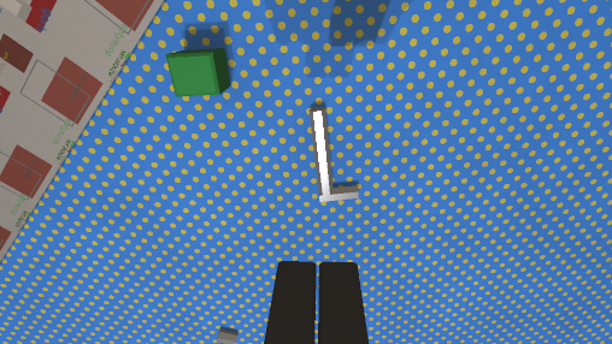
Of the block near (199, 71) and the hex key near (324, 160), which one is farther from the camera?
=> the hex key
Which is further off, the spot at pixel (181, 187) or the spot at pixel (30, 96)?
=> the spot at pixel (30, 96)
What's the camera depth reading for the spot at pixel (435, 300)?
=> 0.256 metres
